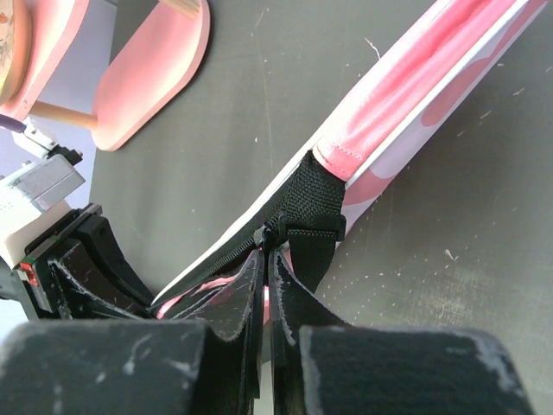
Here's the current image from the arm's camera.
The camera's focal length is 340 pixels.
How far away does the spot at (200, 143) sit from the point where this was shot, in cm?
That's 52.9 cm.
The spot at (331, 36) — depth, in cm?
About 38.7 cm from the camera.
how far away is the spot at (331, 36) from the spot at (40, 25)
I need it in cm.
About 40.1 cm.
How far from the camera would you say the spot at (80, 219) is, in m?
Approximately 0.251 m.
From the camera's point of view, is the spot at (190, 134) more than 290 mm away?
yes
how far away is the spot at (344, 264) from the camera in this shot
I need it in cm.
35.9 cm or so.
